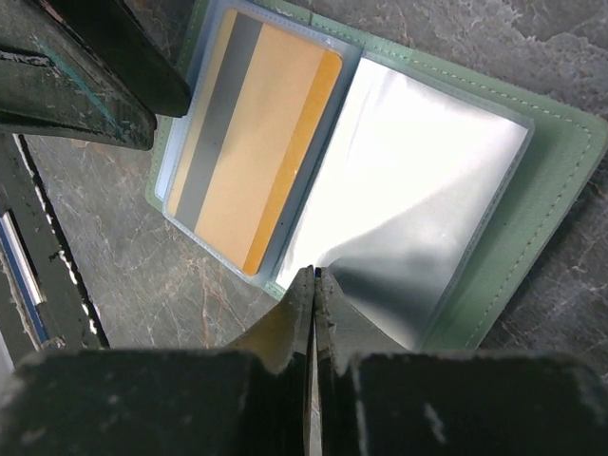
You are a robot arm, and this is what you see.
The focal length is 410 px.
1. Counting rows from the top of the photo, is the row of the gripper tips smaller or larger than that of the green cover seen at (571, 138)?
larger
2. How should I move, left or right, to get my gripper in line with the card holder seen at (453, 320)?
right
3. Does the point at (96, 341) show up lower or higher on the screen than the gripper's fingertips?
lower
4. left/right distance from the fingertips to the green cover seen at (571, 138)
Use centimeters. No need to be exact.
right: 7 cm
